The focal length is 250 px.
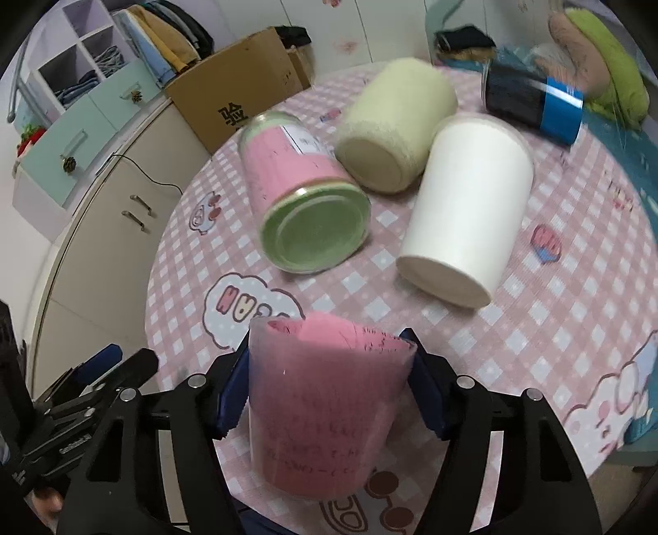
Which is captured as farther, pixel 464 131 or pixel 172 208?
pixel 172 208

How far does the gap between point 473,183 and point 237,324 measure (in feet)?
0.56

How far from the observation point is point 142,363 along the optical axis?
11.6 cm

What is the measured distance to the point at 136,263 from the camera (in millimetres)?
635

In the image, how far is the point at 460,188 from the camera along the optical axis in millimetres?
100

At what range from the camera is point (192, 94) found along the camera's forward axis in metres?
0.72

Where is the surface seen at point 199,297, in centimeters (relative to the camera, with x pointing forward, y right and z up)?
(19.5, -10.9, -2.5)

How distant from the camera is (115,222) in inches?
21.95

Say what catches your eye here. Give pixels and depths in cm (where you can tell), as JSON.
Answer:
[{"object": "cream cup", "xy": [395, 127], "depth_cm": 13.2}, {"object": "black-and-blue can", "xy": [534, 98]}, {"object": "round table", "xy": [576, 329]}, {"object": "white paper cup", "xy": [469, 198], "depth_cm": 9.7}, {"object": "pink jar", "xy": [305, 205], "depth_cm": 12.3}, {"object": "cardboard box", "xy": [242, 94], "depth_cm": 76.1}]

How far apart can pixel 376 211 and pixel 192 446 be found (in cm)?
17.5

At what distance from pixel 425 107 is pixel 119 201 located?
0.84 meters

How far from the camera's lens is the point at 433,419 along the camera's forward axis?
0.218 feet

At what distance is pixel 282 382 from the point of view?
0.227 ft

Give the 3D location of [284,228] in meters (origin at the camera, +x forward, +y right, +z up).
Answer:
(0.129, -0.022, 0.020)

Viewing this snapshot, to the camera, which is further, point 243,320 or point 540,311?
point 243,320

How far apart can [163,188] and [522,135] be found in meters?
1.01

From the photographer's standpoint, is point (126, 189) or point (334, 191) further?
point (126, 189)

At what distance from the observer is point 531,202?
0.14 metres
